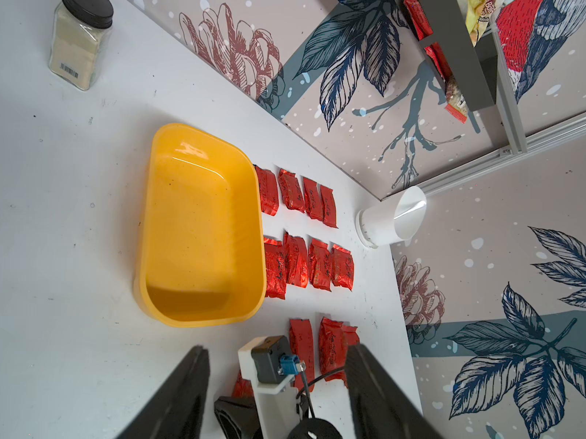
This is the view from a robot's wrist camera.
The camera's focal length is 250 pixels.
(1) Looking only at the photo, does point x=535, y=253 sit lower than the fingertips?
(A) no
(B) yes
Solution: A
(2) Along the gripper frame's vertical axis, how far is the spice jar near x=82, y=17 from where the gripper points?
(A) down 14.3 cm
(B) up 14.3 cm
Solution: B
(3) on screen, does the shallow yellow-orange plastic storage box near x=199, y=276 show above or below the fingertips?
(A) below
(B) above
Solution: B
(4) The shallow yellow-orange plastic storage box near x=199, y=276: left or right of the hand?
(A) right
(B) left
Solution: B
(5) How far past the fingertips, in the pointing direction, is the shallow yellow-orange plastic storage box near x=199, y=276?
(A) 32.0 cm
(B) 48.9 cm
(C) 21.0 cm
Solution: C
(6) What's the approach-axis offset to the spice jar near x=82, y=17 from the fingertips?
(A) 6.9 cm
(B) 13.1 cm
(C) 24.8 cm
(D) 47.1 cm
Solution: C
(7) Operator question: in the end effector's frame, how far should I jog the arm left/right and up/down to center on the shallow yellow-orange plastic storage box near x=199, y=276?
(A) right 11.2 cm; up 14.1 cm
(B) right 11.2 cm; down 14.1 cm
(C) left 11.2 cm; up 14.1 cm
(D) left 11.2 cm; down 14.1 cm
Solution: D
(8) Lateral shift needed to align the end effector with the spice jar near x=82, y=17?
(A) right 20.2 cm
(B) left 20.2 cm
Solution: B
